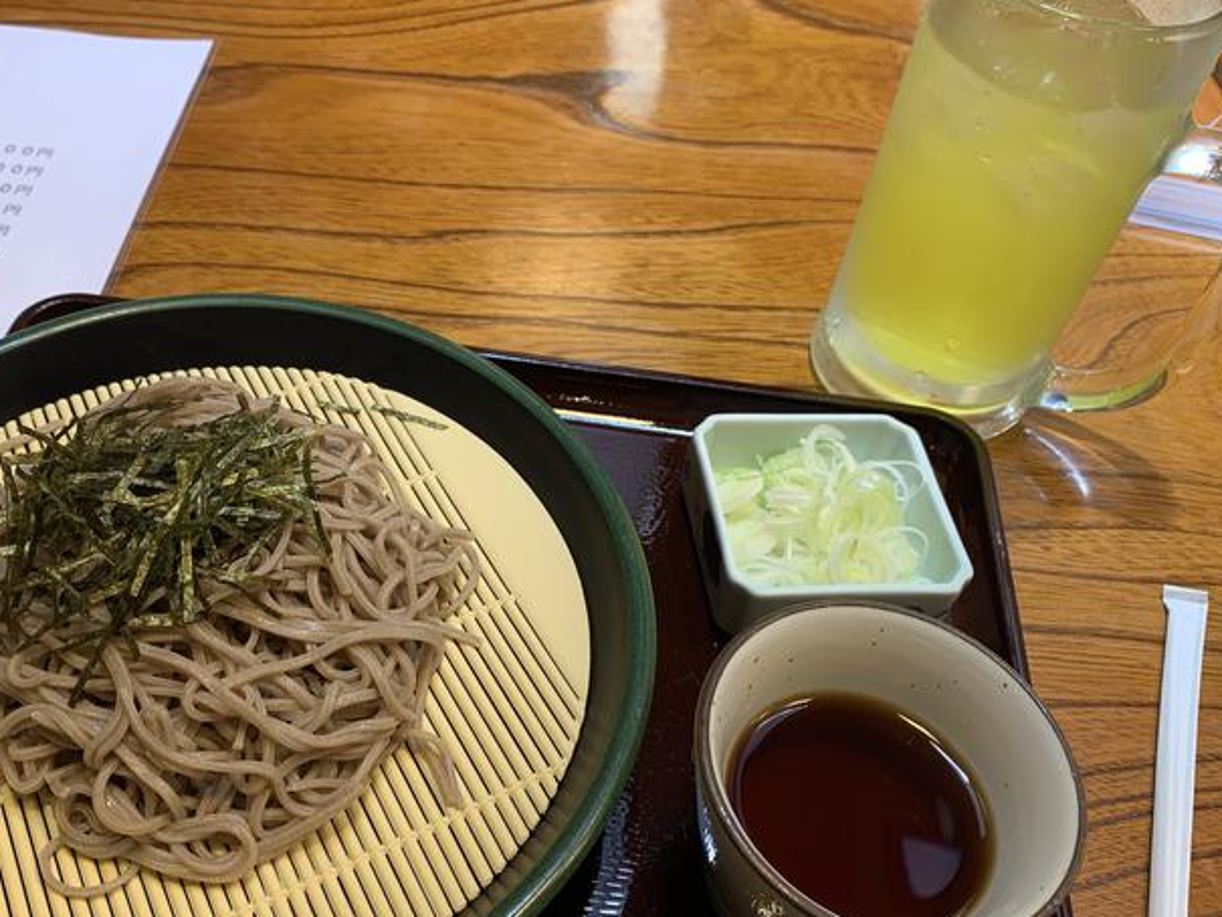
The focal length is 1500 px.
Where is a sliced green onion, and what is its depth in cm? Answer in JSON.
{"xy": [821, 516], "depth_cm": 41.0}
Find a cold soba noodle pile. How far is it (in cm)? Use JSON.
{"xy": [190, 629], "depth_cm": 36.7}
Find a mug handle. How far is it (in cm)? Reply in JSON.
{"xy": [1220, 289], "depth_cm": 42.8}
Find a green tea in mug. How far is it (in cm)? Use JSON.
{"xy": [1019, 154], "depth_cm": 40.2}
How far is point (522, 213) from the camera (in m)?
0.53
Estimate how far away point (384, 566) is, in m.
0.39
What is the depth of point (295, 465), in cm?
39.4
